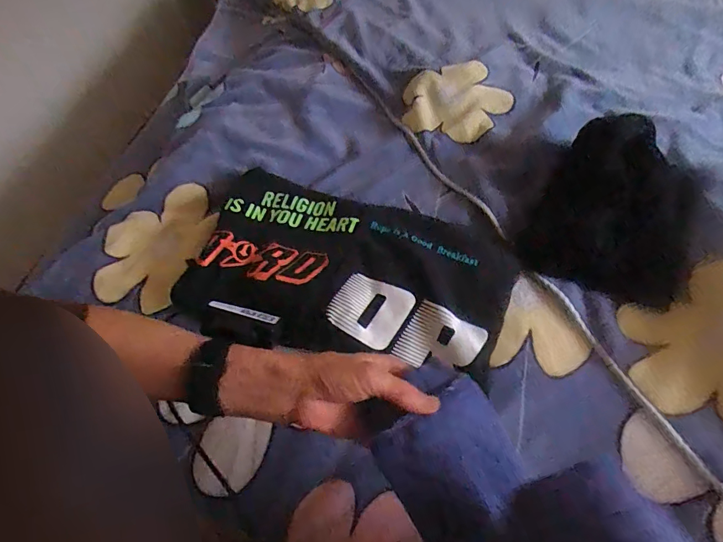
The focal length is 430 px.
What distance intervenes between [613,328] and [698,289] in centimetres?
10.1

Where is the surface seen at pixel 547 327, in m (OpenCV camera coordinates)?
(0.230, 0.069, 0.529)

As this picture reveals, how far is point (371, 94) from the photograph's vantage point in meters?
0.843

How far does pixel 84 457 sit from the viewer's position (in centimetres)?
37.2

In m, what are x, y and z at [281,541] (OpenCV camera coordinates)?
(-0.085, 0.285, 0.447)

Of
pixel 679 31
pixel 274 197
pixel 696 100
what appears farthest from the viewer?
pixel 679 31

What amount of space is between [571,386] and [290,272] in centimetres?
35.8

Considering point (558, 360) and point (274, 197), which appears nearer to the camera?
point (558, 360)

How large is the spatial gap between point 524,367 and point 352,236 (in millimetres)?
270

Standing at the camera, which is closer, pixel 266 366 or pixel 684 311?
pixel 266 366

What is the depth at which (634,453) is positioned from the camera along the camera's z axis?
0.452 meters

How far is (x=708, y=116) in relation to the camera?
68.5cm

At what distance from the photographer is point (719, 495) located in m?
0.421

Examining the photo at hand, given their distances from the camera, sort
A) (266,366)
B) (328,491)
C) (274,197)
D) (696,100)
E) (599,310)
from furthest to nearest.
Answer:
(696,100) → (274,197) → (599,310) → (328,491) → (266,366)

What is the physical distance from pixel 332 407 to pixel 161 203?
1.690 feet

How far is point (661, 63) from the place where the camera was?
0.773 meters

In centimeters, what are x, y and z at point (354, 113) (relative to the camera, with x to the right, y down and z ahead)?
(-1.5, -31.3, 84.2)

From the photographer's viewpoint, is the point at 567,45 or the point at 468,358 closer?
the point at 468,358

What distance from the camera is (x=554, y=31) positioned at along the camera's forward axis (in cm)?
85.4

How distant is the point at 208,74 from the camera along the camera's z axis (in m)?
1.011

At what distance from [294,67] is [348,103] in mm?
179

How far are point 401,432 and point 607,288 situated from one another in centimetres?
39.6

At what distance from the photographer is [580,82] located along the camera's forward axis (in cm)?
73.1
